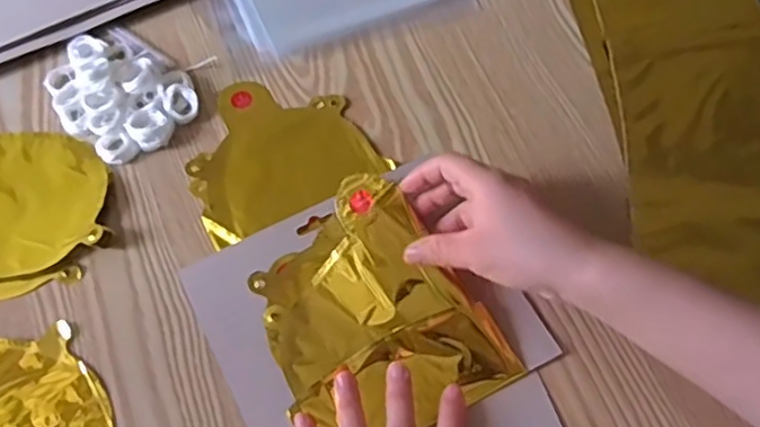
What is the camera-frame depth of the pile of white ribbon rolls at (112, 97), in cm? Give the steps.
Opposite edges: (68, 42), (187, 124)
Physical span across the view ≈ 10.3 cm
Apparent span = √((187 - 68)² + (124 - 42)²) = 145 px
Focal length ≈ 700 px
Depth = focal length × physical span / apparent span = 700 × 10.3 / 145 = 49.7 cm
